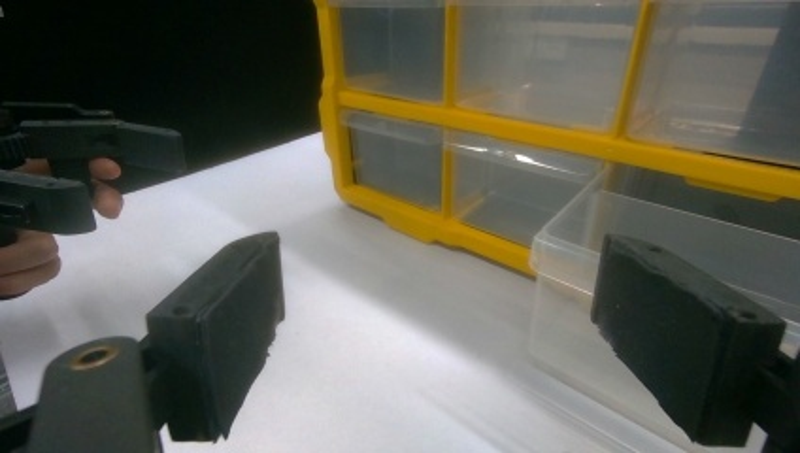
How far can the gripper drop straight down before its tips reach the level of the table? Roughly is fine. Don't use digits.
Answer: Fourteen centimetres
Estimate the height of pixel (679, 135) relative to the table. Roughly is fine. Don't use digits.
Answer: Thirteen centimetres
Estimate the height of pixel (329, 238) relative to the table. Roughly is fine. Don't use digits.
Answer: Zero centimetres
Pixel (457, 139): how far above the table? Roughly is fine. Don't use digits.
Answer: Ten centimetres
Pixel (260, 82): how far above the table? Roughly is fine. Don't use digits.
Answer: Nine centimetres
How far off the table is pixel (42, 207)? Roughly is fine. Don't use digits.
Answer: Thirteen centimetres
